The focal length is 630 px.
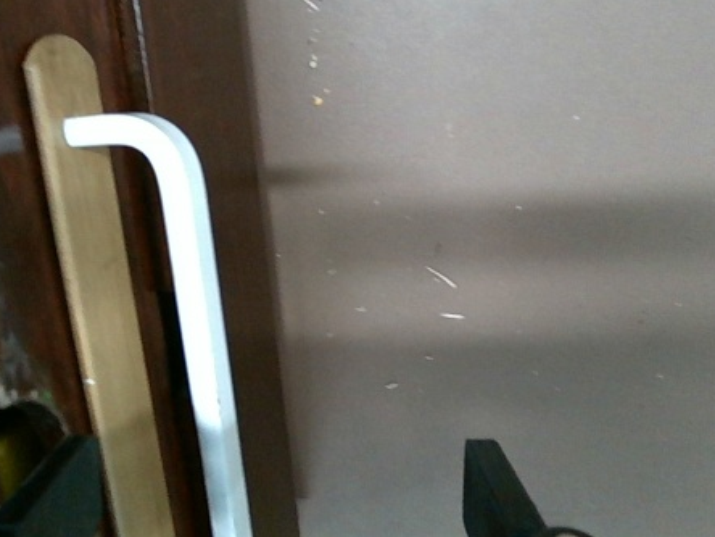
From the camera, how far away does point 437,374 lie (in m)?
0.328

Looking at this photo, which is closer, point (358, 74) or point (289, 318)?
point (358, 74)

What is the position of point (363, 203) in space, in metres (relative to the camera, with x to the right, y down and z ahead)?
(0.002, -0.032, 0.307)

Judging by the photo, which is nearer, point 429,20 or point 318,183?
point 429,20

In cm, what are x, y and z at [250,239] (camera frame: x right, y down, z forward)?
(-5.1, -1.4, 29.2)

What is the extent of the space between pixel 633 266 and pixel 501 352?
0.239 feet

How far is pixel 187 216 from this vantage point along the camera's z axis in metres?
0.156

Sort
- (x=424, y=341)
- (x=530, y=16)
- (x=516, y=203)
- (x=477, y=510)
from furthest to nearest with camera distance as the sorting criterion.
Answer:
(x=424, y=341)
(x=516, y=203)
(x=530, y=16)
(x=477, y=510)

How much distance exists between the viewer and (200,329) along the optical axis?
0.166 m

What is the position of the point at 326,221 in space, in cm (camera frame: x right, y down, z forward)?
(-1.6, -2.3, 31.2)

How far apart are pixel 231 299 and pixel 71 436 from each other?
118 millimetres

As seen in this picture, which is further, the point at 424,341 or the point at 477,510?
the point at 424,341

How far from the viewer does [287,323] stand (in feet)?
1.088

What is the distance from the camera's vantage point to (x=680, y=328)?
0.303 m

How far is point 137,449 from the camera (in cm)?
18.3

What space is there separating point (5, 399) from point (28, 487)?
21 mm

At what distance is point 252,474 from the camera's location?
276mm

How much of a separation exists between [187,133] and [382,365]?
16.6 centimetres

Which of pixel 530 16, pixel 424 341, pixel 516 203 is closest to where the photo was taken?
pixel 530 16

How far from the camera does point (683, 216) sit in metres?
0.288

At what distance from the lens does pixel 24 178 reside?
0.137 metres

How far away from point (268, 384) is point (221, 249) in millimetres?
89

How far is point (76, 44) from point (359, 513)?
29.3cm
